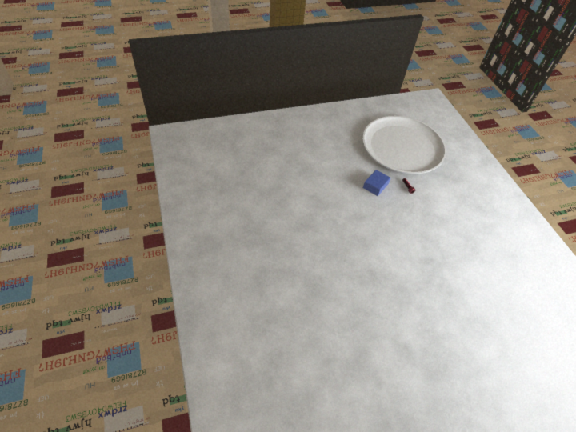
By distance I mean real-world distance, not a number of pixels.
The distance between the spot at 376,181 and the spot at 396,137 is 19.6 cm.
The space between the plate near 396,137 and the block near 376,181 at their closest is 3.1 cm.
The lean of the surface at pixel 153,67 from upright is 0 degrees.
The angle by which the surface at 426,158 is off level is 0 degrees.
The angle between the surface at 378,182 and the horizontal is 1 degree.
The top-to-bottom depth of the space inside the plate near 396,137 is 1.3 cm.
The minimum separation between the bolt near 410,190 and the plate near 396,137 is 1.4 cm.
